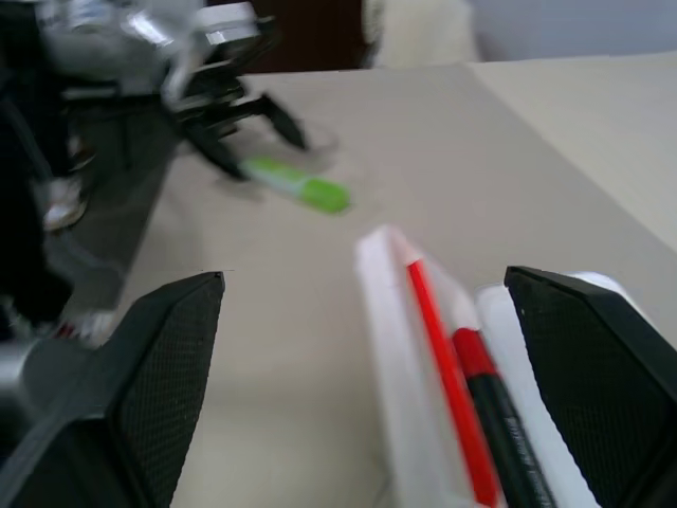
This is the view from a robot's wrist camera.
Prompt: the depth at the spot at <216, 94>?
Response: 344 millimeters

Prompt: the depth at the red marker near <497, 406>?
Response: 183 millimeters

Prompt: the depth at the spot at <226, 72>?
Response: 331 millimeters

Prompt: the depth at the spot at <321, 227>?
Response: 307 millimeters

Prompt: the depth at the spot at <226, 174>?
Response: 357 millimeters

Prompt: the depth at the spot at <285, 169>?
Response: 356 millimeters

